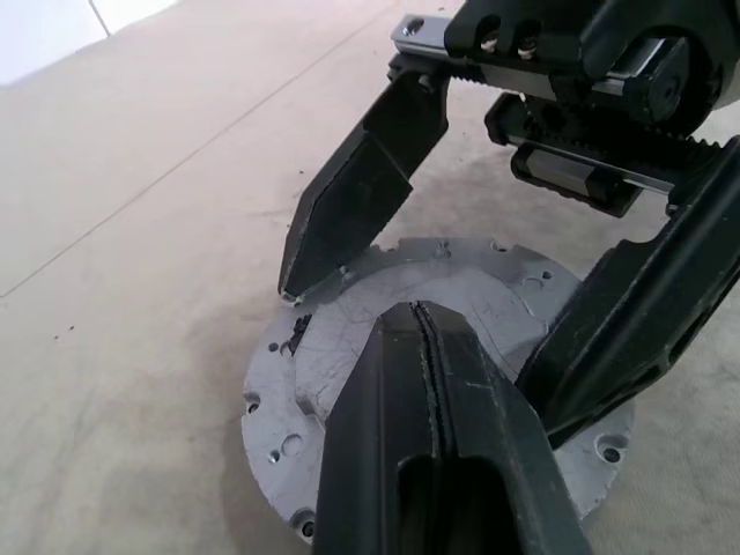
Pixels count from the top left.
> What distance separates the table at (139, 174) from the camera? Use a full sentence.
The depth of the table at (139, 174) is 270 mm.
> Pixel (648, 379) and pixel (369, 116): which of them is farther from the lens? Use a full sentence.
Of pixel (648, 379) and pixel (369, 116), the one with the larger depth is pixel (369, 116).
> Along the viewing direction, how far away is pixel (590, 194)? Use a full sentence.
In camera coordinates, pixel (590, 194) has a depth of 117 mm.
